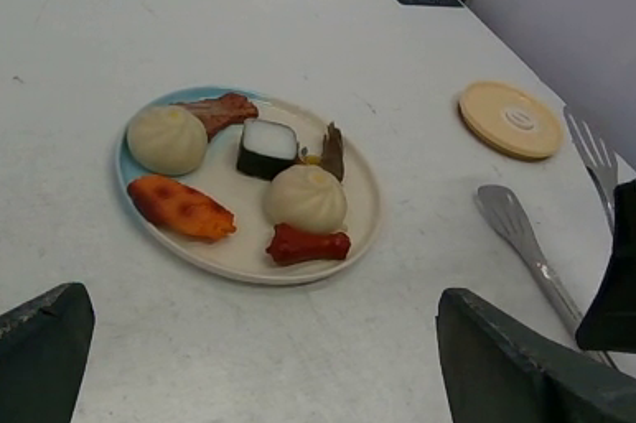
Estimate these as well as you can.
Looking across the image horizontally, which side of the plate at (x=239, y=259) are the gripper fingers on?
right
In this photo, is the gripper on the right or the left side of the food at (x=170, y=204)?
right
Hey, the place where the white dumpling at (x=167, y=135) is: how would the food at (x=170, y=204) have to move to get there, in the camera's left/right, up/down and forward/back? (in centimetres) No need to be exact.
left 1 cm, up 5 cm, forward 3 cm
